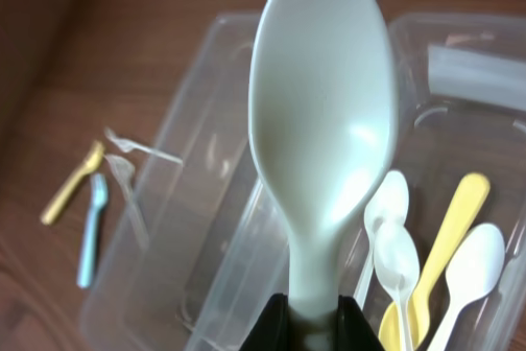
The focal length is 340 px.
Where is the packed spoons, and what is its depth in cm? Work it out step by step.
Pixel: (453, 260)
Endpoints: (429, 346), (499, 228)
Apparent size = √((499 − 429)² + (346 − 228)²) = 137 px
Physical size ≈ 10.5 cm
Distance from the camera = focal length × physical size ÷ apparent size = 340 × 10.5 ÷ 137 = 26.1 cm
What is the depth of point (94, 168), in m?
0.516
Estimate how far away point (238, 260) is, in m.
0.358
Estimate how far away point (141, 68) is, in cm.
54.3
